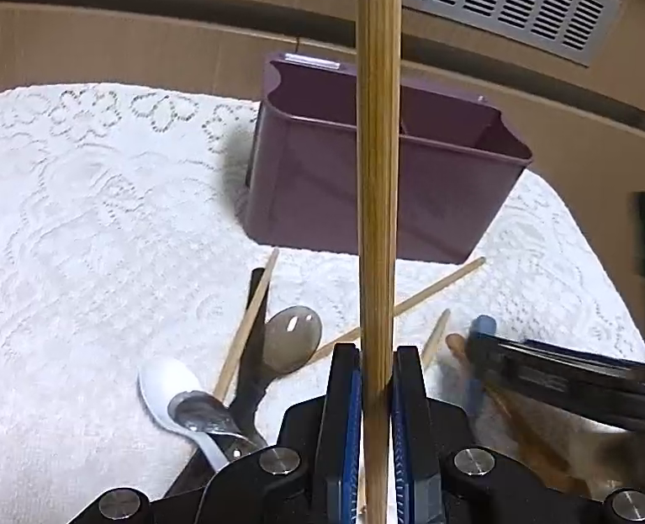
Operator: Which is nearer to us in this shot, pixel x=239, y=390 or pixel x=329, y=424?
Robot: pixel x=329, y=424
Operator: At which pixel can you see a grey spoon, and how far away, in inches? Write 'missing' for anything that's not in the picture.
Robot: x=290, y=339, 11.8 inches
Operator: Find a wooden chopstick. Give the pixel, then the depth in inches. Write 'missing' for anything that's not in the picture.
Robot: x=378, y=123, 3.1 inches
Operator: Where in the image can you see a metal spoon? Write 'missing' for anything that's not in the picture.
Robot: x=201, y=414
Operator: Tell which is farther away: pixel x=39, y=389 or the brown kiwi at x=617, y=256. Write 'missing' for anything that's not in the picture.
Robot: missing
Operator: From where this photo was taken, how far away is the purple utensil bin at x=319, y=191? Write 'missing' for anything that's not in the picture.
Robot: 13.0 inches
